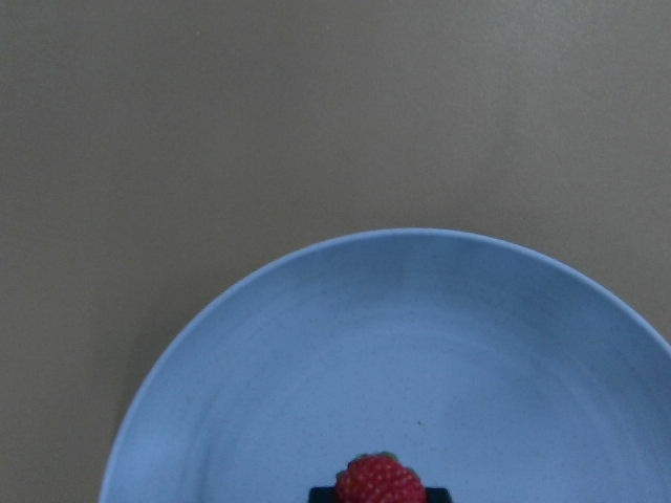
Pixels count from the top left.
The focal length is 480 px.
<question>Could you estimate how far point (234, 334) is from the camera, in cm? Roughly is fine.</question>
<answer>Around 18 cm</answer>
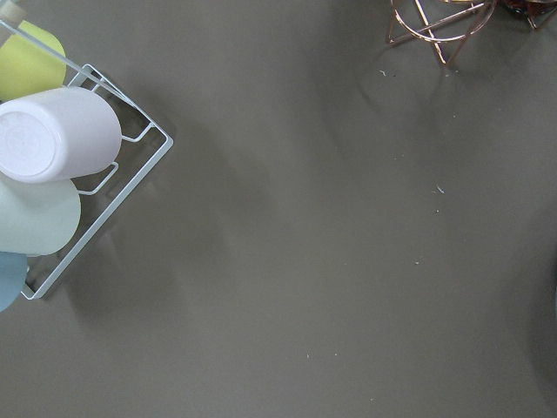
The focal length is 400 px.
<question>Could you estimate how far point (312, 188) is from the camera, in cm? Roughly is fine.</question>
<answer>Around 40 cm</answer>
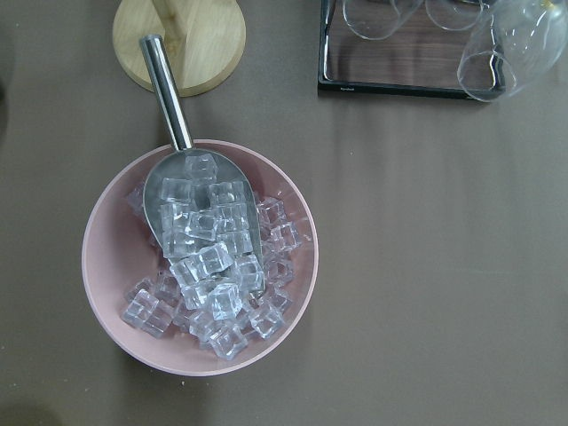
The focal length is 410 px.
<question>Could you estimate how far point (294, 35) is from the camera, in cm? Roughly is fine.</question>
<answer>Around 48 cm</answer>
